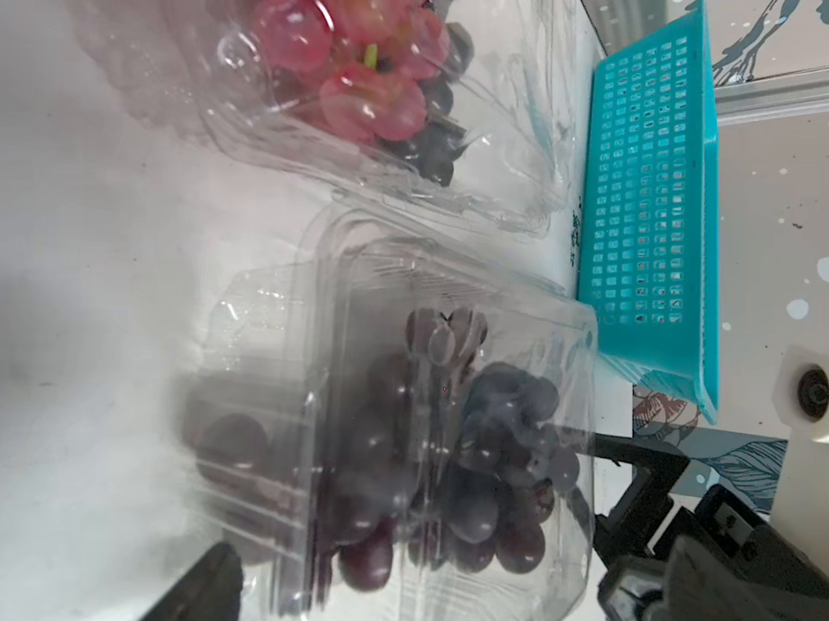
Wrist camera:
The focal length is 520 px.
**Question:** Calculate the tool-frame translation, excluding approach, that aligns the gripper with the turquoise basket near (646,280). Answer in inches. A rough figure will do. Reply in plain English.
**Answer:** In the gripper's frame, pointing the fingers straight at the turquoise basket near (646,280) calls for a shift of 6 inches to the right and 4 inches down.

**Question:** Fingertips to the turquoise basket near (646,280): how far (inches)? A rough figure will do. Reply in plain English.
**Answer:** Straight-line range from the fingertips to the turquoise basket near (646,280): 15 inches.

